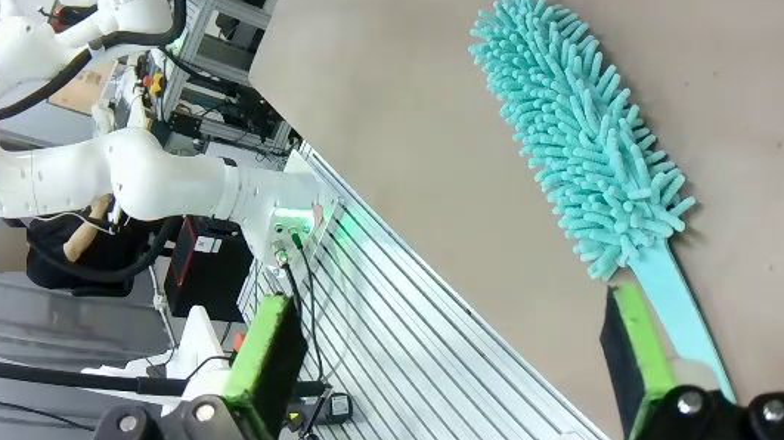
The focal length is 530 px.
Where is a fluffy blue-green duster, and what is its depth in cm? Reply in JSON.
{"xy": [611, 186], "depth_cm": 39.8}
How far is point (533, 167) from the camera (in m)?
0.495
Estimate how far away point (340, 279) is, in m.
0.922
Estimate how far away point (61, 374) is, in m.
0.473
